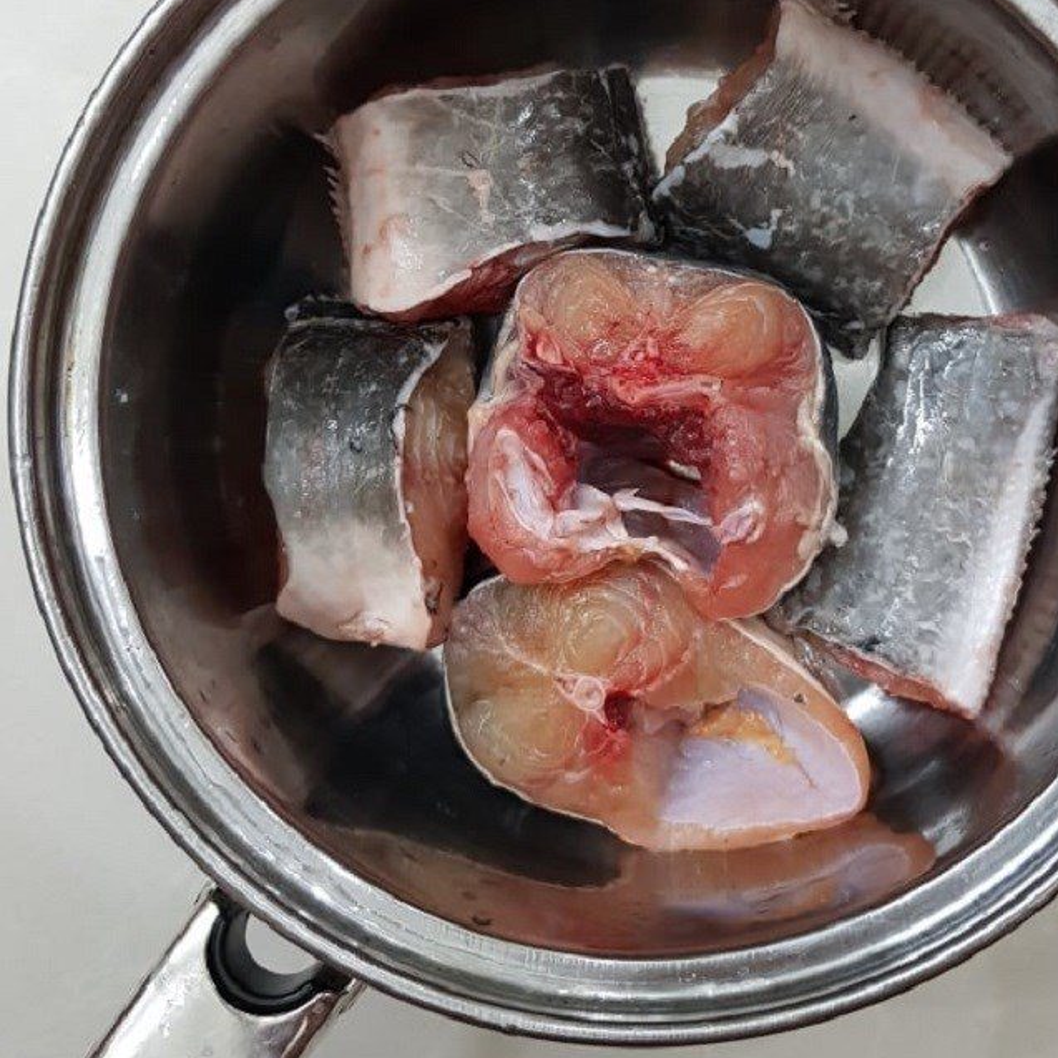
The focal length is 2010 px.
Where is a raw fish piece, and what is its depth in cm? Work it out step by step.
Pixel: (646, 715)
Edges: (447, 645), (866, 791)
Size in pixels = √((866 - 447)² + (791 - 645)²) = 444 px
Physical size ≈ 7.1 cm
Distance from the camera = focal length · physical size / size in pixels = 2010 · 7.1 / 444 = 32.1 cm
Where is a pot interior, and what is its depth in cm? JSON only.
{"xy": [284, 244], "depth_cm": 33.6}
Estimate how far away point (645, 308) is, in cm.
31.4
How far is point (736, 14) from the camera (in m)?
0.341
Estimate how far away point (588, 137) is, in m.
0.328
